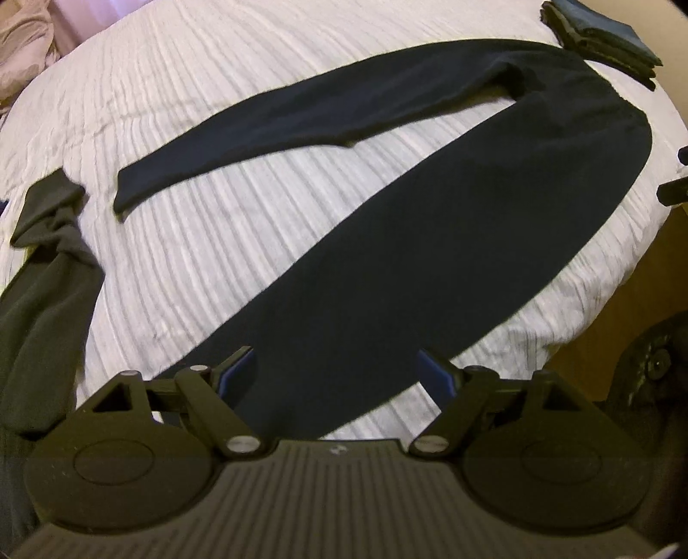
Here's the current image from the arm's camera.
### what's the real distance the surface at (465,277) to the surface at (572,322)
~5.5 inches.

### what's the real distance the surface at (266,62) to the surface at (78,185)
~14.3 inches.

### what's the real distance the surface at (347,139) to the surface at (359,95)
~3.6 inches.

### what depth is the surface at (465,277) at
~11.6 inches.

### What's the range from the camera to the surface at (572,322)?
~11.1 inches.

